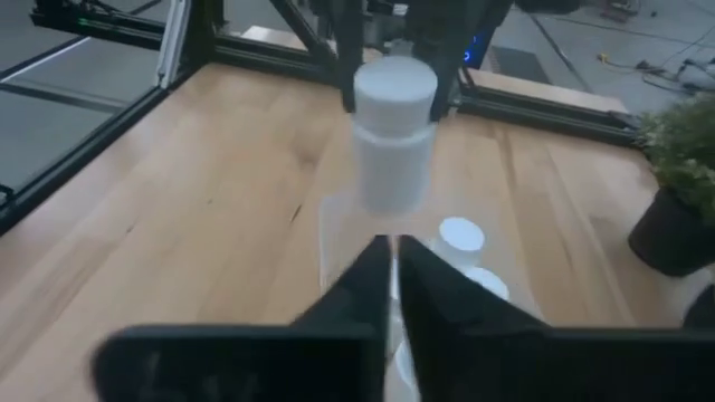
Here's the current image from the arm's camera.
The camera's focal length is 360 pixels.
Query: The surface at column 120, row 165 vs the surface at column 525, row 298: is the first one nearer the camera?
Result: No.
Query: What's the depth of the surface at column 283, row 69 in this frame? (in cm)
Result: 58.7 centimetres.
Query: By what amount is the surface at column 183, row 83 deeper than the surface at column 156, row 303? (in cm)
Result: 25.3 centimetres.
